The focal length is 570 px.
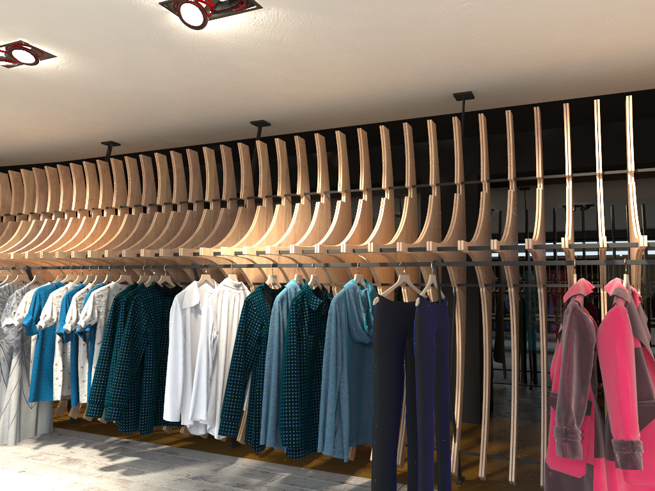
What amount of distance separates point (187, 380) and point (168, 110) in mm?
2316

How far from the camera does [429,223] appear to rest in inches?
156

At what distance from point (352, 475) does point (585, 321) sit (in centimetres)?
199

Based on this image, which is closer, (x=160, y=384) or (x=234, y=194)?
(x=160, y=384)

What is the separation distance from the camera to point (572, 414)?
268 cm

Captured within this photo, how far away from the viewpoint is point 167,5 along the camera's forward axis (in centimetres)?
309

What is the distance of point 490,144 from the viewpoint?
5.84 meters

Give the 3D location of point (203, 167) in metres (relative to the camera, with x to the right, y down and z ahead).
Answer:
(-1.62, -0.90, 7.41)

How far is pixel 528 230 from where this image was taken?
597 centimetres

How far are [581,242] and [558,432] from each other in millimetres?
3485

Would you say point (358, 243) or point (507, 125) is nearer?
point (507, 125)

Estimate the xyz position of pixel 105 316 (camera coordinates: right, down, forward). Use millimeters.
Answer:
(-1667, 605, 4267)

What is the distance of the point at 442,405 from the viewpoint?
338cm

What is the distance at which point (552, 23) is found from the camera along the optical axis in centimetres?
321

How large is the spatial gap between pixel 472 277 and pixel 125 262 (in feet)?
11.0

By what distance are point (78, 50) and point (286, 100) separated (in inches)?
61.4

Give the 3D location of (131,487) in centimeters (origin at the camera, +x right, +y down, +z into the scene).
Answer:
(-124, 159, 359)

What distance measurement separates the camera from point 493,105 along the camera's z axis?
4.58 m

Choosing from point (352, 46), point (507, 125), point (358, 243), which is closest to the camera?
point (352, 46)

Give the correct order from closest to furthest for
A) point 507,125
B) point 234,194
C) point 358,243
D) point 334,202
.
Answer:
point 507,125 < point 358,243 < point 234,194 < point 334,202

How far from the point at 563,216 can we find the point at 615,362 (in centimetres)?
344

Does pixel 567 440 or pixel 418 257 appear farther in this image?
pixel 418 257

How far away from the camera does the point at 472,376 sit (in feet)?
18.6
